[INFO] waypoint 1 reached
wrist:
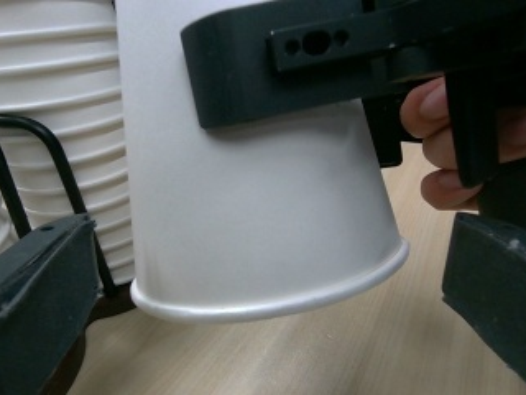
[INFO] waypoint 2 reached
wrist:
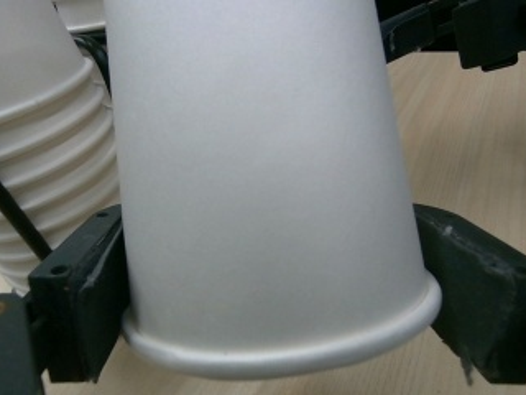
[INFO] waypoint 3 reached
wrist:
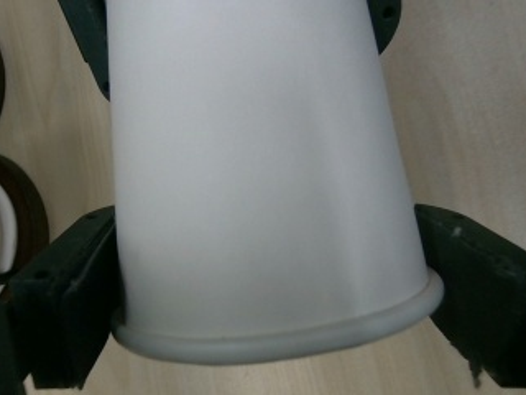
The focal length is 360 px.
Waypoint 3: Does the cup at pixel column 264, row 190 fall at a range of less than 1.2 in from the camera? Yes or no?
no
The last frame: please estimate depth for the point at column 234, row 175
Roughly 2.5 in from the viewpoint.
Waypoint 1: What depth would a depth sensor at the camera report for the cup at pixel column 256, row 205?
The cup at pixel column 256, row 205 sits about 2.9 in away.
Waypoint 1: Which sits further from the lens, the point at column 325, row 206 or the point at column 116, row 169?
My answer is the point at column 116, row 169.
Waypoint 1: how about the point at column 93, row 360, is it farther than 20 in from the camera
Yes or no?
no
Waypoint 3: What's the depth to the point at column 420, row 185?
6.6 in from the camera.
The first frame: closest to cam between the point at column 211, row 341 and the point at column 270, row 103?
The point at column 270, row 103 is closest.
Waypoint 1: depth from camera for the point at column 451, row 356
The depth is 7.4 in.
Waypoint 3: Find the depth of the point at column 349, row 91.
2.8 in.
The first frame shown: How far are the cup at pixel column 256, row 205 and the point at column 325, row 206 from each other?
It's about 0.6 in.
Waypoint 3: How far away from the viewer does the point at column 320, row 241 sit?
Close to 2.5 in.
